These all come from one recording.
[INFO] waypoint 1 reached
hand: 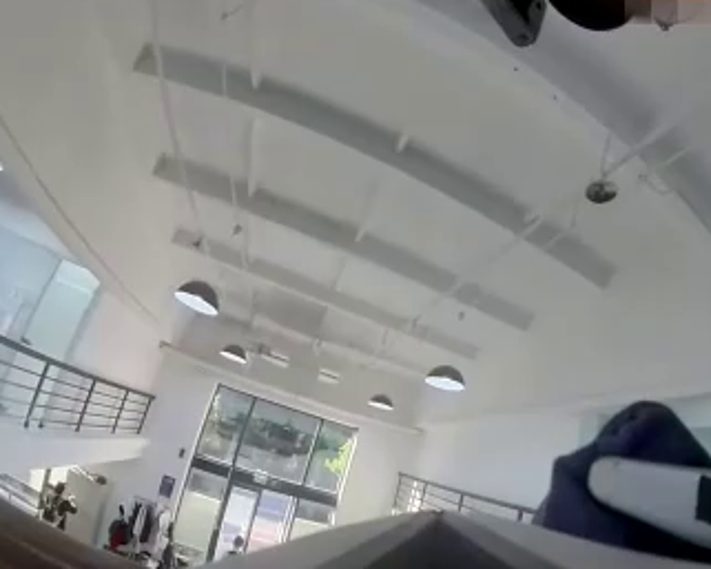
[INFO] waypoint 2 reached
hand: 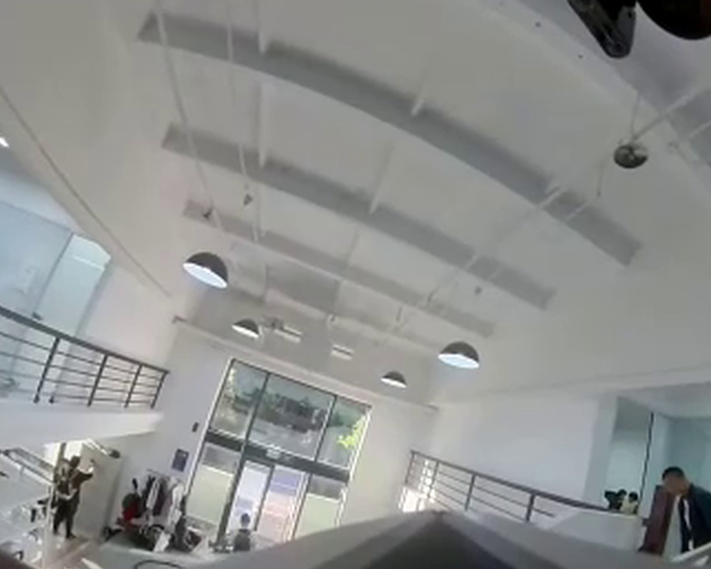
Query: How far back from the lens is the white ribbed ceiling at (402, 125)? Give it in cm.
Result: 270 centimetres
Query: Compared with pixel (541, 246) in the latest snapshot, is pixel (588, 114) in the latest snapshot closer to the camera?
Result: yes
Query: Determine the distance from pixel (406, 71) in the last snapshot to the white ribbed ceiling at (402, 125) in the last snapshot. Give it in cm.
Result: 42 centimetres
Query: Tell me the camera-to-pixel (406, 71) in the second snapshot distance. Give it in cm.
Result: 244 centimetres
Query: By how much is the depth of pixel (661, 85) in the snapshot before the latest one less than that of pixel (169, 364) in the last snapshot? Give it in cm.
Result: 511 centimetres
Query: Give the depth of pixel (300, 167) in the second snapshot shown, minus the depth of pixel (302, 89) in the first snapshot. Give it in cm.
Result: 105 centimetres
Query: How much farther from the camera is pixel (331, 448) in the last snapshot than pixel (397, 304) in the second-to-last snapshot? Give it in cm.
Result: 176 centimetres
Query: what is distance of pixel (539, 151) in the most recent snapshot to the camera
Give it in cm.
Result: 248 centimetres
